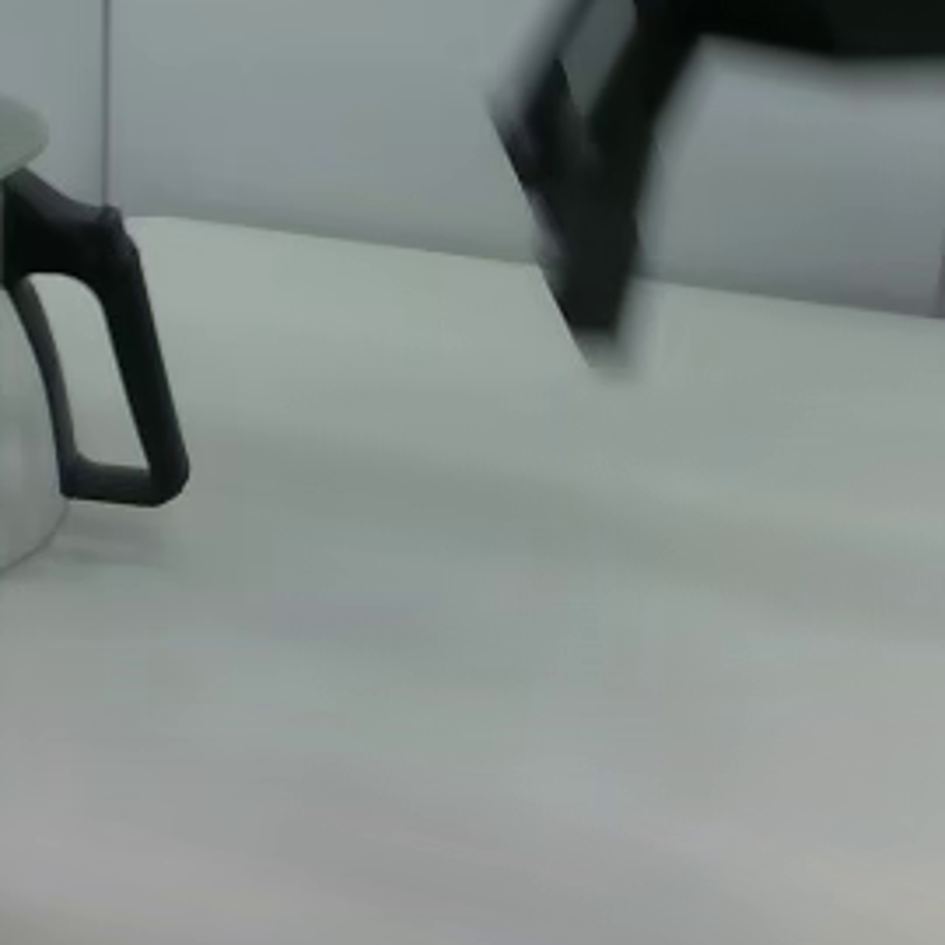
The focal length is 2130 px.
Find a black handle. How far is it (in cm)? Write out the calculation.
Location: (50, 232)
Edges: (47, 182), (137, 506)
Apparent size = sqrt((137 - 47)**2 + (506 - 182)**2) = 336 px
True size ~ 10.4 cm
Depth = focal length * true size / apparent size = 2130 * 10.4 / 336 = 65.9 cm
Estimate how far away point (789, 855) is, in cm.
50.1
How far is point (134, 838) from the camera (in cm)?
49.8
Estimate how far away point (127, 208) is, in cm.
102.5
